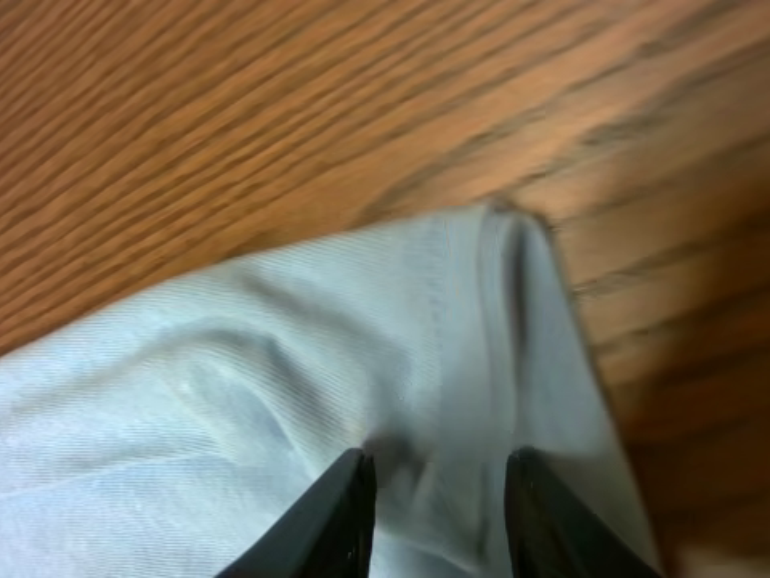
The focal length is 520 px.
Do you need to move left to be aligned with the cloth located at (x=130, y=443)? yes
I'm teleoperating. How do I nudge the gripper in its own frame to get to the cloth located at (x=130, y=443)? 0.082 metres to the left, 0.024 metres down, 0.036 metres forward
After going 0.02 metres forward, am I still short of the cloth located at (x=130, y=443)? yes
